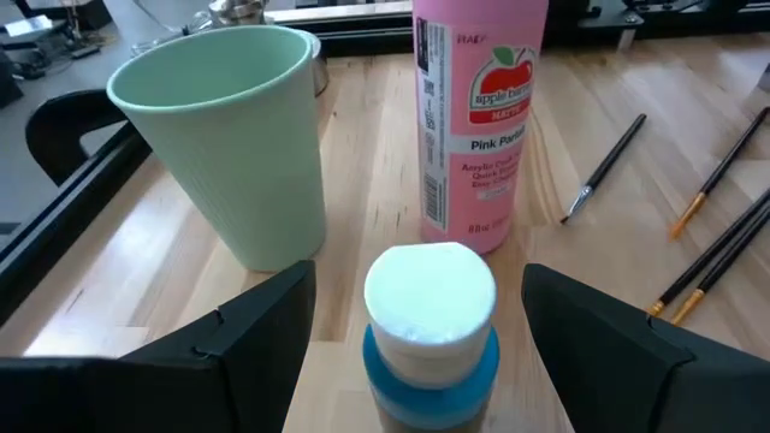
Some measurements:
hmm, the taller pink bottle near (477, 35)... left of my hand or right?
Right
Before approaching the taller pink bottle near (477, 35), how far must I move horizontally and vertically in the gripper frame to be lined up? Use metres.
0.020 m to the right; 0.069 m up
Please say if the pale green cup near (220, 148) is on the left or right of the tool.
Left
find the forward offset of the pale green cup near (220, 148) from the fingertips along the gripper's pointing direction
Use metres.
0.052 m
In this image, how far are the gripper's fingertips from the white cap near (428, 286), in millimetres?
32 mm
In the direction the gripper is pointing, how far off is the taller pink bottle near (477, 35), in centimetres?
4.8 cm
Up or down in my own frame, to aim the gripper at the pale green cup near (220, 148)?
Up
